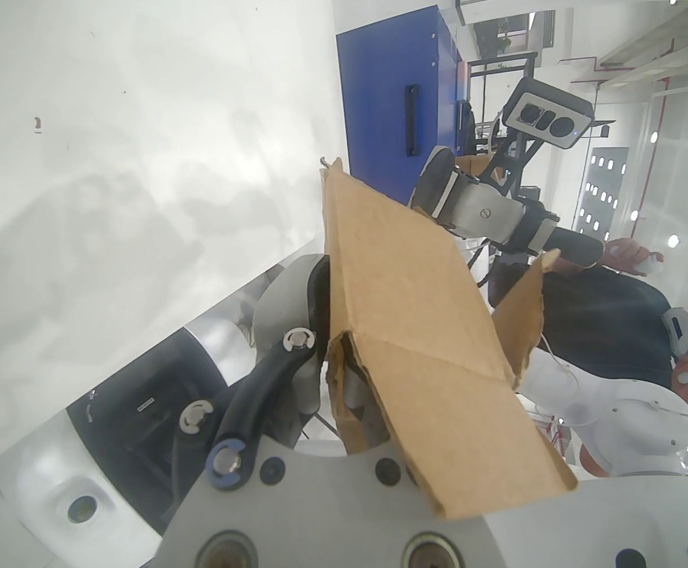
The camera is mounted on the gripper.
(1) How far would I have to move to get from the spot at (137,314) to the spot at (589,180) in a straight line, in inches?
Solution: 278.1 inches
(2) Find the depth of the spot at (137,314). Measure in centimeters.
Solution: 25.3 centimeters
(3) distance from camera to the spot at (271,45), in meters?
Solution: 0.366 meters
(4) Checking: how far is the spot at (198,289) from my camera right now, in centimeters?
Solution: 31.2 centimeters
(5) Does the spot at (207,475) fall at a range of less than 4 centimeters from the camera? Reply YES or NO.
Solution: NO
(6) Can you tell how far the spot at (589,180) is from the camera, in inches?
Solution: 197.0 inches
